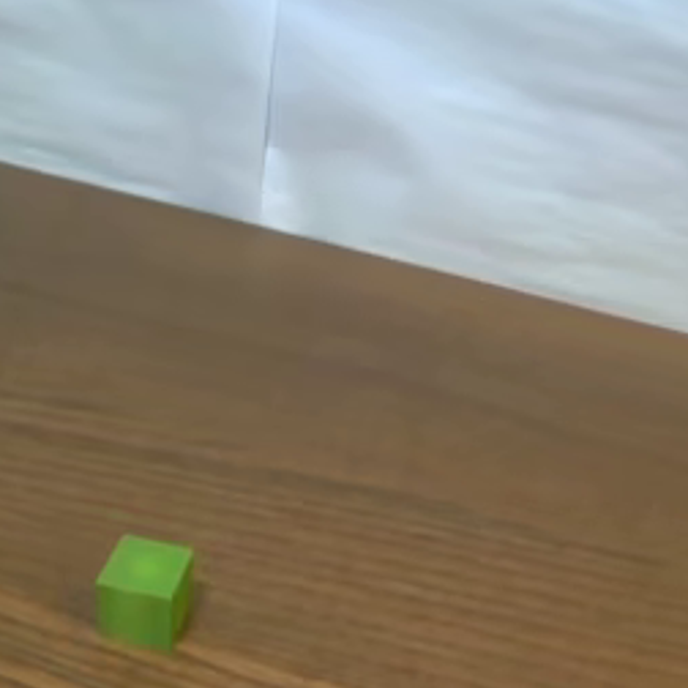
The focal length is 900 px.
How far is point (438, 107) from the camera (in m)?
0.57
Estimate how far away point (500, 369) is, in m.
0.52
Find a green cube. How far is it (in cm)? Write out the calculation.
Position in the image: (146, 577)
Endpoints: (132, 644), (154, 542)
Size in pixels = sqrt((154 - 132)^2 + (644 - 542)^2) = 104 px
Real size ≈ 3.6 cm
Distance = focal length * real size / size in pixels = 900 * 3.6 / 104 = 31.2 cm
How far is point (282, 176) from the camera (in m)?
0.62
